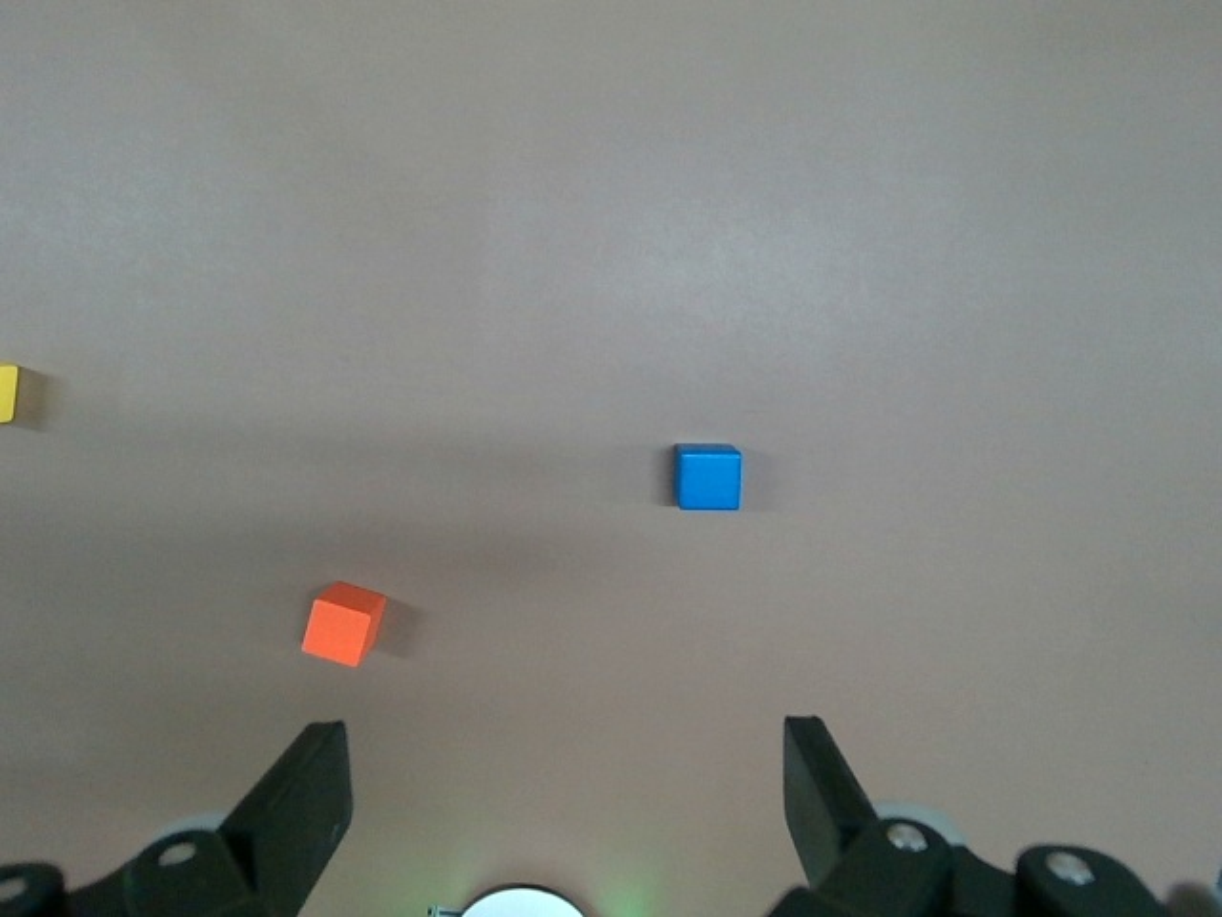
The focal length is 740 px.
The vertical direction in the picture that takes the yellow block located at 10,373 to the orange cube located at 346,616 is down.
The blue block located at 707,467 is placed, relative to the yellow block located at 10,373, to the right in this shot.
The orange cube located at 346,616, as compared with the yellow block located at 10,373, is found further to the right in the image.
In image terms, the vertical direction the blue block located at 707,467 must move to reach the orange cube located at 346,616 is down.
